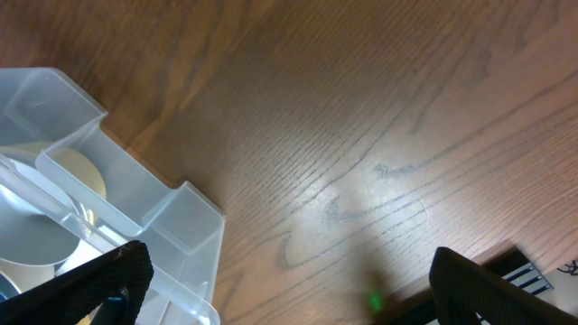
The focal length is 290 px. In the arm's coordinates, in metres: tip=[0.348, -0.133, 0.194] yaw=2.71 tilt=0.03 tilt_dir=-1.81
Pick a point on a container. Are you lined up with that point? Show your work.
Container: at (41, 105)
Going straight down, the gripper lands at: (288, 114)
Error right in the picture: about -0.243 m
Error up in the picture: about 0.008 m
Picture right, in the arm's axes = (cos(yaw), sin(yaw)) = (cos(2.71), sin(2.71)) = (-0.908, 0.418)
Picture up, in the arm's axes = (-sin(yaw), cos(yaw)) = (-0.418, -0.908)
Move = error right * picture right + error up * picture up = -0.243 * (-0.908, 0.418) + 0.008 * (-0.418, -0.908) = (0.217, -0.109) m
Goal = tip + move = (0.348, -0.133) + (0.217, -0.109) = (0.565, -0.242) m
Length of the move = sqrt(0.217^2 + (-0.109)^2) = 0.243 m
Lined up (within 0.02 m)? 0.243 >= 0.02, so no
